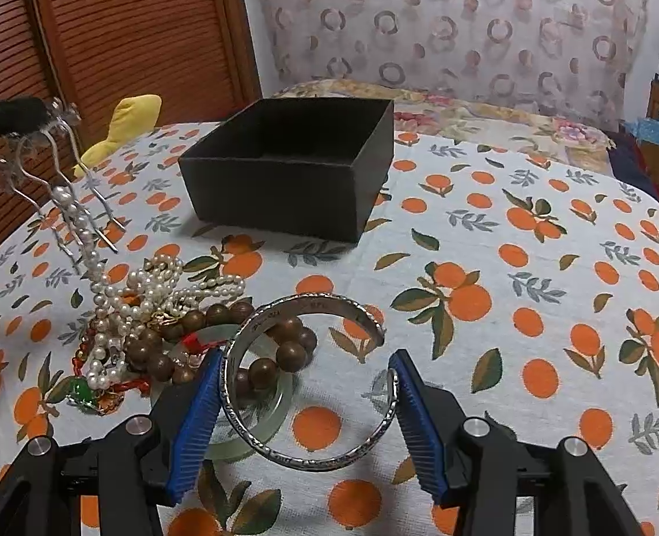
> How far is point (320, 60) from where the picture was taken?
Somewhere near 195.5 centimetres.
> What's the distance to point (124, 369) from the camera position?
Its depth is about 16.4 centimetres.
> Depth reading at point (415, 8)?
Roughly 153.6 centimetres from the viewpoint.
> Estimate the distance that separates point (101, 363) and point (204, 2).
Estimated: 130.8 centimetres.
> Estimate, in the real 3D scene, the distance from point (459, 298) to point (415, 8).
Roughly 201.8 centimetres.
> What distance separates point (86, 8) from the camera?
Depth: 56.6 centimetres.
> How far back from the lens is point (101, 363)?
It's 16.7 centimetres away.
